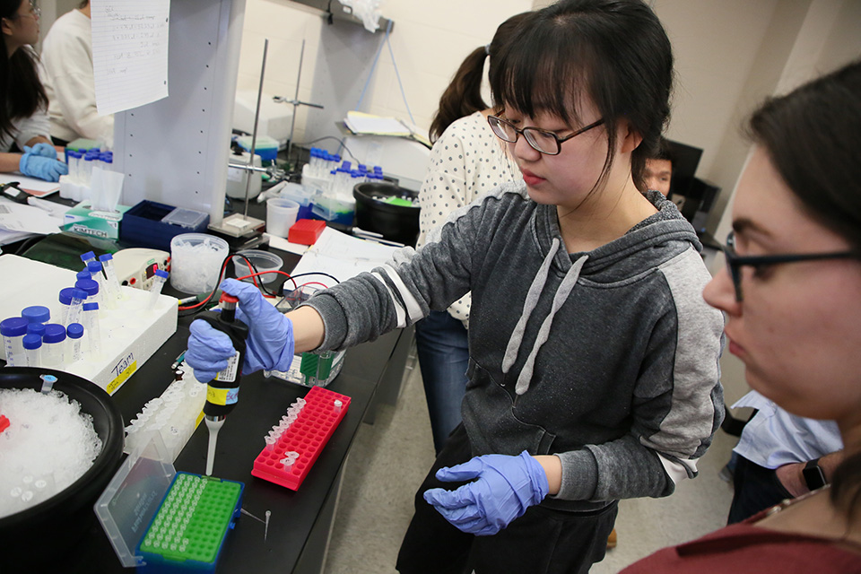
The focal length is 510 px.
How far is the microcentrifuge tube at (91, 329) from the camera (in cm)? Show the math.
Opposite edges: (90, 301), (92, 356)
Real span ≈ 9.9 cm
Apparent span = sqrt((92 - 90)^2 + (356 - 301)^2) = 55 px
Depth = focal length * real span / apparent span = 510 * 9.9 / 55 = 91.8 cm
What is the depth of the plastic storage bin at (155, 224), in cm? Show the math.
Opposite edges: (123, 214), (206, 231)
Real span ≈ 24.7 cm
Apparent span = sqrt((206 - 123)^2 + (231 - 214)^2) = 85 px
Depth = focal length * real span / apparent span = 510 * 24.7 / 85 = 148.2 cm
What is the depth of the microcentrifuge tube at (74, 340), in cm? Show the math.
Opposite edges: (75, 323), (74, 362)
Real span ≈ 6.7 cm
Apparent span = sqrt((75 - 74)^2 + (362 - 323)^2) = 39 px
Depth = focal length * real span / apparent span = 510 * 6.7 / 39 = 87.6 cm
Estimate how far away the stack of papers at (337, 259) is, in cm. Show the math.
Opposite edges: (296, 285), (392, 246)
Real span ≈ 34.1 cm
Apparent span = sqrt((392 - 296)^2 + (285 - 246)^2) = 104 px
Depth = focal length * real span / apparent span = 510 * 34.1 / 104 = 167.2 cm
